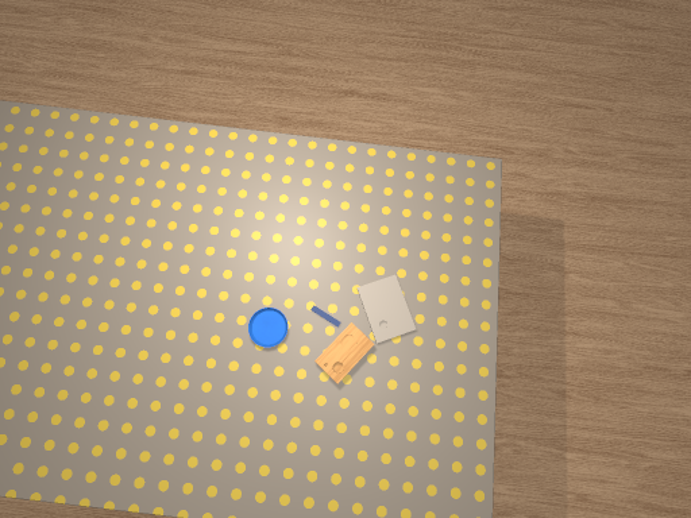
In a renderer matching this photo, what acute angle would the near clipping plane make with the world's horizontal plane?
~13 degrees
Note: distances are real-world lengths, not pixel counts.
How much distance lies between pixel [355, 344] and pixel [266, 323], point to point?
~20.8 centimeters
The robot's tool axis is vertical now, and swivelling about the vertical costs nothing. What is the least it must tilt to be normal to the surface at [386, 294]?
~0 degrees
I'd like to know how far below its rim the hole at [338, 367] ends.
~1.1 centimeters
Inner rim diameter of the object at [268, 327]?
~8.7 centimeters
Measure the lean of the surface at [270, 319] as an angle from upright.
~89 degrees
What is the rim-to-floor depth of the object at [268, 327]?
~1.0 centimeters
